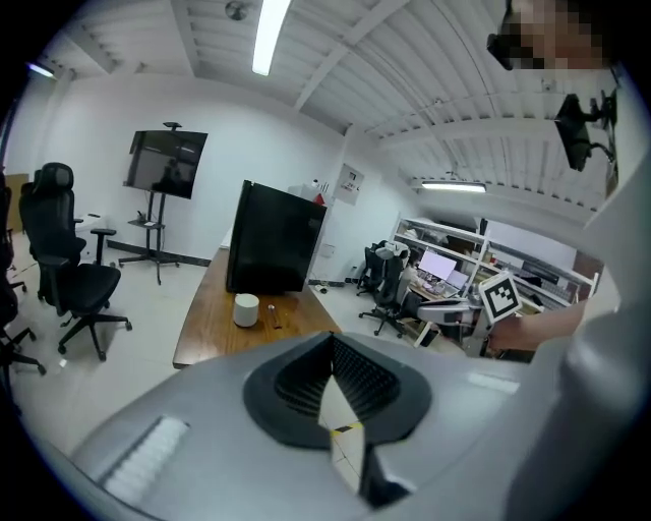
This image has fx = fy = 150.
Prompt: Does the spot at (x=302, y=353) sit beyond the 0.2 m mark from the camera?
Response: nope

Prompt: Compute the depth of the spot at (x=352, y=129) in camera coordinates. Tell me briefly.
Response: Roughly 2.12 m from the viewpoint.

Prompt: Identify whichever of the spot at (x=367, y=281) and the spot at (x=399, y=249) lies farther from the camera. Answer in a sentence.
Response: The farther one is the spot at (x=367, y=281).

Prompt: What's the 3D distance the spot at (x=367, y=281) to the spot at (x=302, y=353)? Tell me briefly.
Response: Approximately 2.95 m.

Prompt: the spot at (x=305, y=122) or the spot at (x=343, y=373) nearer to camera
Answer in a sentence.
Response: The spot at (x=343, y=373) sits closer.

Prompt: What's the camera depth reading for the spot at (x=398, y=207)? Answer in a sentence.
Response: It's about 3.32 m away.

Prompt: How far is the spot at (x=305, y=122) away from the spot at (x=343, y=373)? Tell me briefly.
Response: Just about 2.82 m.

